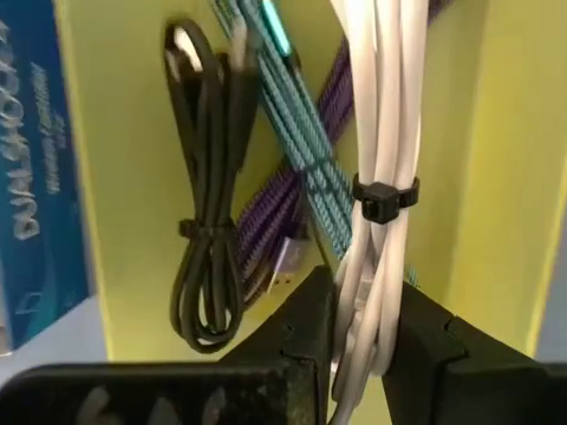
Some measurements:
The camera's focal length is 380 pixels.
Along the camera's viewing axis, pixel (356, 269) is 8.5 centimetres out.
Pixel (493, 108) lies at a distance from pixel (306, 102) of about 7.4 centimetres.
From the camera's viewpoint, the farther of pixel (72, 337) and pixel (493, 108) is pixel (72, 337).
